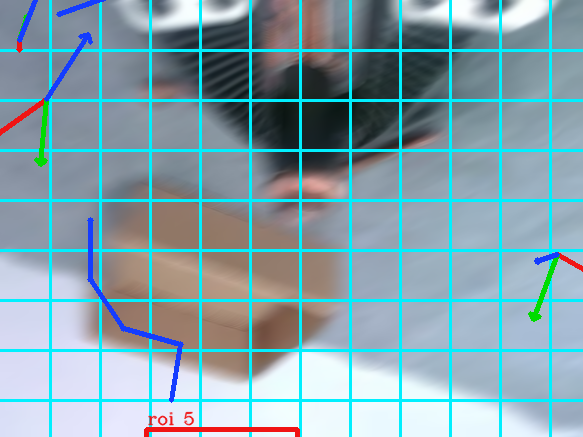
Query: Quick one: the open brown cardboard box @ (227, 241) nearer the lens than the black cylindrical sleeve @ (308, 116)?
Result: no
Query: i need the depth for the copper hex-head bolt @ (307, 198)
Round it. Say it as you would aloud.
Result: eleven centimetres
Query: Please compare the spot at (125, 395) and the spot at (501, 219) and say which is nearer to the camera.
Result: the spot at (501, 219)
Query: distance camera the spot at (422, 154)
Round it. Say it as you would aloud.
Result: thirty centimetres
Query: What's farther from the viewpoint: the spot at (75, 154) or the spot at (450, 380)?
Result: the spot at (450, 380)
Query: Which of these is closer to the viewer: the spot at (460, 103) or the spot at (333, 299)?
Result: the spot at (460, 103)
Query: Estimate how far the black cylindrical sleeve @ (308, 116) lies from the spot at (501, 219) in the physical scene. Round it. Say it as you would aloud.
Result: twenty-eight centimetres
